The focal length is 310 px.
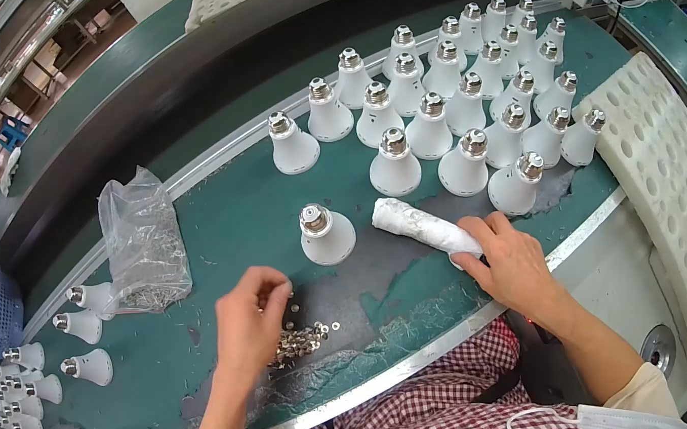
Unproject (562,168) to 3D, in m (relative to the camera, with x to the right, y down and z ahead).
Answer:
(0.308, -0.072, 0.355)

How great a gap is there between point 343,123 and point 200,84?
35.5 cm

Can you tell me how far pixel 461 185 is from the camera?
0.357 m

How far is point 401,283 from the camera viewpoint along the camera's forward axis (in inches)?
13.36

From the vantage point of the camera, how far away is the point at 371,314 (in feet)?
1.094

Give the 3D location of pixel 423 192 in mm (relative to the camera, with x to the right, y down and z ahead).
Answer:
(99, -28, 374)

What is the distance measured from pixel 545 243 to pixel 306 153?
1.064 ft

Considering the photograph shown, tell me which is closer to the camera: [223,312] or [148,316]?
[223,312]

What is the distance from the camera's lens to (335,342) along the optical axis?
1.077 feet

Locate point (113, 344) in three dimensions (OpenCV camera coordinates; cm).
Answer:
(-37.7, 20.2, 36.9)

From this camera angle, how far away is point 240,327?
24.8 centimetres

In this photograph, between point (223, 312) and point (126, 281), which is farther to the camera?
point (126, 281)

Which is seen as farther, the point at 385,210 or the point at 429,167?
the point at 429,167

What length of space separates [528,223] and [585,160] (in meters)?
0.150

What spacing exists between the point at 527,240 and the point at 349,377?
24.0cm

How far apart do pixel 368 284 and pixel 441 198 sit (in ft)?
0.448

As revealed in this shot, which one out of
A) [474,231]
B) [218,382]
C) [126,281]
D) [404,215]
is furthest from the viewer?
[126,281]

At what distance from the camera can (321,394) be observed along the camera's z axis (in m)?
0.307

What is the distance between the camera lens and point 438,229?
323 millimetres

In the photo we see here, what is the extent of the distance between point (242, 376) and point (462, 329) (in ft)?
0.770

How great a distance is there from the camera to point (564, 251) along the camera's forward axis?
314mm

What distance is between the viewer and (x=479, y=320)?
1.015ft

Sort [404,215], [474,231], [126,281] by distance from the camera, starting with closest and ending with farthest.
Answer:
[474,231] → [404,215] → [126,281]
